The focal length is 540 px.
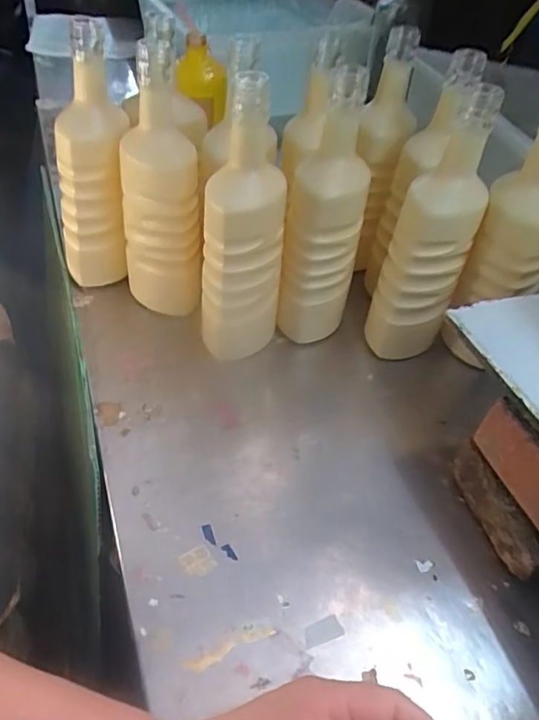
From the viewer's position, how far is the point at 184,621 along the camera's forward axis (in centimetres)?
36.7

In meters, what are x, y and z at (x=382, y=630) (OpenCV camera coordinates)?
(0.080, 0.193, 0.376)

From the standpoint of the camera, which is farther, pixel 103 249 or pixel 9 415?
pixel 9 415

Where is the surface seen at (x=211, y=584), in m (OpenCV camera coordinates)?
(-0.043, 0.167, 0.389)

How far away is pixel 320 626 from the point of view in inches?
14.75

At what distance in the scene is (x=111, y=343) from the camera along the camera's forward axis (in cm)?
56.6

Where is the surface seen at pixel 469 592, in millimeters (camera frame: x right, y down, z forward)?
(152, 177, 406)

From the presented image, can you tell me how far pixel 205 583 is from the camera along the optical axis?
390mm

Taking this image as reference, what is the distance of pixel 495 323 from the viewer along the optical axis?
451mm

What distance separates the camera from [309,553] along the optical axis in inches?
16.32

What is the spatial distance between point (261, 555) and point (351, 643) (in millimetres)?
90

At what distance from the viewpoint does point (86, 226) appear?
0.553m

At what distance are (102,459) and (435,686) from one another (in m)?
0.303

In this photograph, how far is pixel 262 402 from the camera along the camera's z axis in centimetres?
53.3

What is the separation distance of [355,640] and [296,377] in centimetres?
27.0

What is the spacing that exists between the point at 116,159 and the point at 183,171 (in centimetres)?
6.6

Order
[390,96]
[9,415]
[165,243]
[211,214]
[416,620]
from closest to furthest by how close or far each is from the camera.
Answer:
[416,620]
[211,214]
[165,243]
[390,96]
[9,415]

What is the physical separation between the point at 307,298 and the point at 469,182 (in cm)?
17.5

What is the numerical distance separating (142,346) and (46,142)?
41.4 cm

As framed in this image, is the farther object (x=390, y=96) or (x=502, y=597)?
(x=390, y=96)

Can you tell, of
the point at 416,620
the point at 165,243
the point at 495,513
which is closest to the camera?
the point at 416,620

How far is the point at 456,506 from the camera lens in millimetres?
461

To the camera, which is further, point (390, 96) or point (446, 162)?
point (390, 96)
